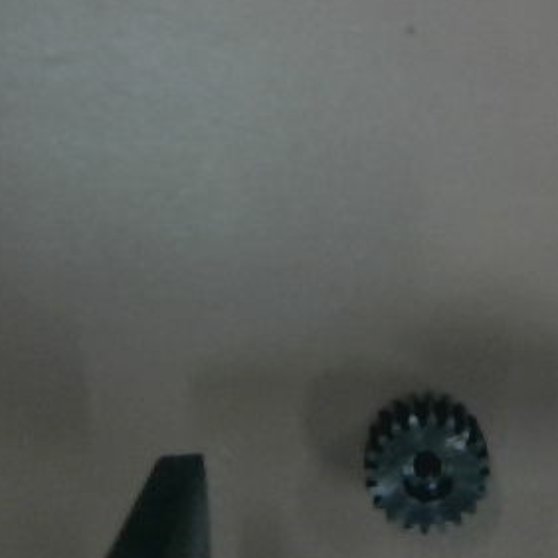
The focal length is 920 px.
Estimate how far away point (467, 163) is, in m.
0.163
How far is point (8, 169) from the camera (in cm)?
16.2
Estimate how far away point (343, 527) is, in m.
0.171
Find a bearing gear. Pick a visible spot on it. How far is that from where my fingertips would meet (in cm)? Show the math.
Where the fingertips would meet: pixel (458, 477), depth ≈ 16.0 cm
Bearing gear: pixel (428, 450), depth ≈ 16.3 cm
Ahead = object depth - fingertip depth = 16.3 - 16.0 = 0.3 cm
Right of the fingertips ≈ -0.5 cm
Down from the fingertips ≈ -0.4 cm
Distance = √(ahead² + right² + down²) = √(0.3² + (-0.5)² + (-0.4)²) = 0.7 cm
